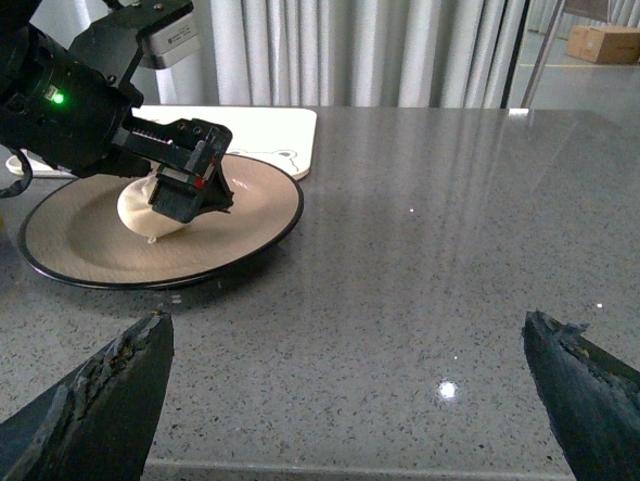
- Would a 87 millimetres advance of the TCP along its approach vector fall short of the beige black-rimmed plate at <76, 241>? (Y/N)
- Y
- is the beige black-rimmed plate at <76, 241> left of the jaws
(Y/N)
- Y
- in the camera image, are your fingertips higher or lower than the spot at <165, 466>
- higher
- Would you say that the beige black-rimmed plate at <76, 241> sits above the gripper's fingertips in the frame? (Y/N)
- Y
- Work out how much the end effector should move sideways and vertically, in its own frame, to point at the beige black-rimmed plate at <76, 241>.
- 188 millimetres to the left and 111 millimetres down
